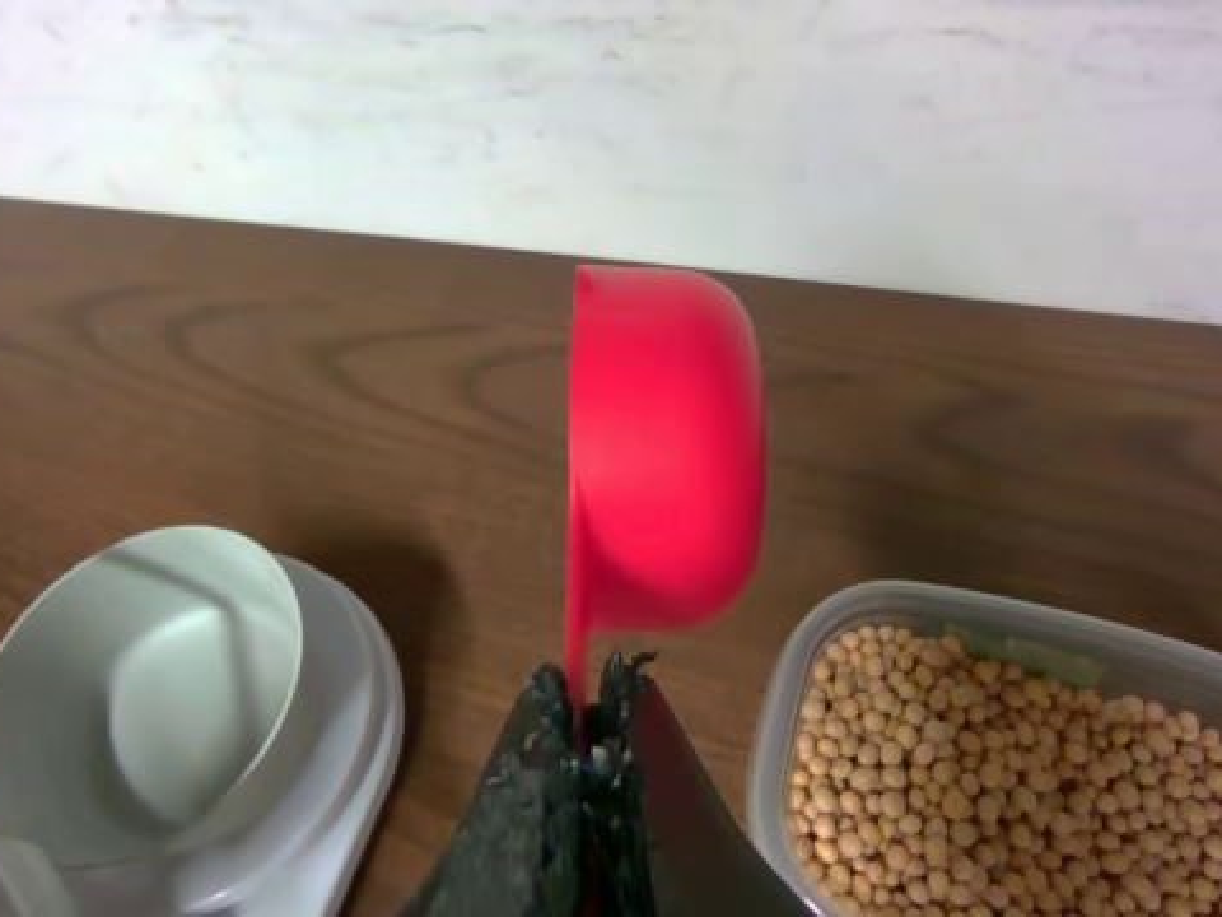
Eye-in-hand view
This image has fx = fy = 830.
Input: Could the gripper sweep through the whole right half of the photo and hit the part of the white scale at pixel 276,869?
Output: No.
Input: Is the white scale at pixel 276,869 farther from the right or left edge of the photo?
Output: Right.
